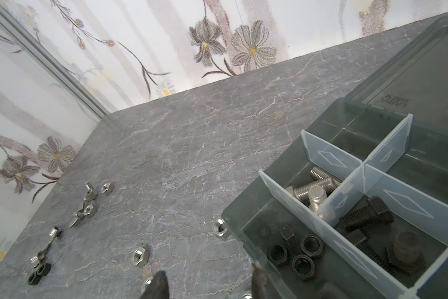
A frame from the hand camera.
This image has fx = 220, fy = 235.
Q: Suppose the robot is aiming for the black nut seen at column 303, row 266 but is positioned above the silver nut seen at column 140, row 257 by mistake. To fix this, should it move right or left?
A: Right
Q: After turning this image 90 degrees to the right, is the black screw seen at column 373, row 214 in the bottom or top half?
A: Bottom
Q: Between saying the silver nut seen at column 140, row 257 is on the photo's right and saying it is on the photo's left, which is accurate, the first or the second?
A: The second
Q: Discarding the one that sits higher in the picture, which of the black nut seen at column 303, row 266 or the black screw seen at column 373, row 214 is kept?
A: The black nut
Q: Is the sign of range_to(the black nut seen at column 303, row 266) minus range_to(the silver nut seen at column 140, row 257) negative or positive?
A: Negative
